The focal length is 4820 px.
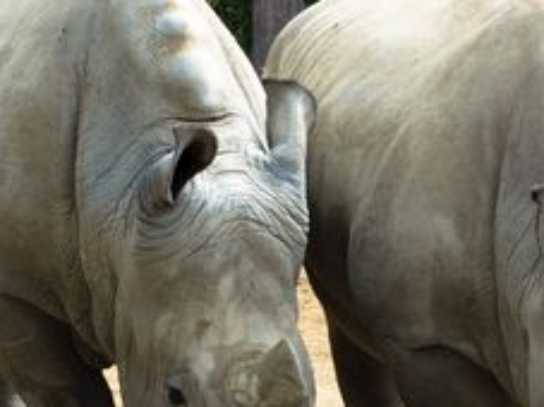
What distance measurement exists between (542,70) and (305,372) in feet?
3.93

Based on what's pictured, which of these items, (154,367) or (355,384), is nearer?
(154,367)

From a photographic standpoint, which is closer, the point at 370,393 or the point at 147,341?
the point at 147,341

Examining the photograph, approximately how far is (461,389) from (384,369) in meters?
1.95

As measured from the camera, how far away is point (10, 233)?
43.4 feet

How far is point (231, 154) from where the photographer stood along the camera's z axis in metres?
12.5

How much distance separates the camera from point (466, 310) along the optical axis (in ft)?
41.2

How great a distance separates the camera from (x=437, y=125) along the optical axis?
42.3ft

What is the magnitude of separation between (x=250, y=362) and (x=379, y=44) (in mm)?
2605

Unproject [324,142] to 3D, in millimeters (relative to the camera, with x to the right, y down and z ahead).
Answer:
(150, -174, 13692)

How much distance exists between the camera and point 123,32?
516 inches

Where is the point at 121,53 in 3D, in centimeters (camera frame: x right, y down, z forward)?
(-41, -41, 1305)

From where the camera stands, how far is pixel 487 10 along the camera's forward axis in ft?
44.9

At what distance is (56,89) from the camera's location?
13.3 metres

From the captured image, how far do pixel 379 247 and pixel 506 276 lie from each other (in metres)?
0.78

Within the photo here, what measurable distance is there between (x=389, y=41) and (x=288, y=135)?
1.38 metres

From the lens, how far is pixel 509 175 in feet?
40.4

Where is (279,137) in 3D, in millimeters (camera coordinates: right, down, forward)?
(19, -176, 12859)

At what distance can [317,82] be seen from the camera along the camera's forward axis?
14407 millimetres

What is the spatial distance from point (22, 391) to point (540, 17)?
6.21 feet
